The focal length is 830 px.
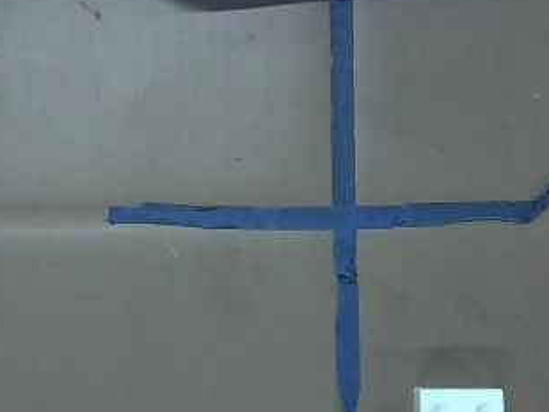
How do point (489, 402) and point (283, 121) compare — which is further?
point (283, 121)

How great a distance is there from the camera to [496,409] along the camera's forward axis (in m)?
0.317

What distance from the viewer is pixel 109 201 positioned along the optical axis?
1.177 feet

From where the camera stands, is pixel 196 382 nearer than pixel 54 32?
Yes

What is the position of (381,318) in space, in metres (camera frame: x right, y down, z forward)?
(0.044, 0.047, 0.344)

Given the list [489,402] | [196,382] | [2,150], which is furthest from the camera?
[2,150]

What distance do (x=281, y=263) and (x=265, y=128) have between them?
0.059m

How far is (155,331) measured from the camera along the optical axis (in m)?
0.348

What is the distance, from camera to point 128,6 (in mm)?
374

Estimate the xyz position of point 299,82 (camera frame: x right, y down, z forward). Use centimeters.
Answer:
(1.1, -5.4, 36.3)

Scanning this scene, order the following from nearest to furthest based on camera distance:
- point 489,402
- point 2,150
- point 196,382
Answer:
1. point 489,402
2. point 196,382
3. point 2,150

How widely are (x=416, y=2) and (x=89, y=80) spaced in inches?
5.84

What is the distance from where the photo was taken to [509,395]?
0.336 metres

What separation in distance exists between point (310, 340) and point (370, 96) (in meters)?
0.108

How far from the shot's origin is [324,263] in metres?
0.349

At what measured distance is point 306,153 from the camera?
358 mm

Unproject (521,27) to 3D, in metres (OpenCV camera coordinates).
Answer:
(0.106, -0.077, 0.362)

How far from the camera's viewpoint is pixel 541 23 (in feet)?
1.187

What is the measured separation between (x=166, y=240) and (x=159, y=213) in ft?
0.040

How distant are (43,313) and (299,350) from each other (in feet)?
0.364

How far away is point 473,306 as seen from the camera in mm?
343

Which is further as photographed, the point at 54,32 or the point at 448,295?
the point at 54,32

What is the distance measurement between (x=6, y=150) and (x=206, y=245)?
0.330 feet
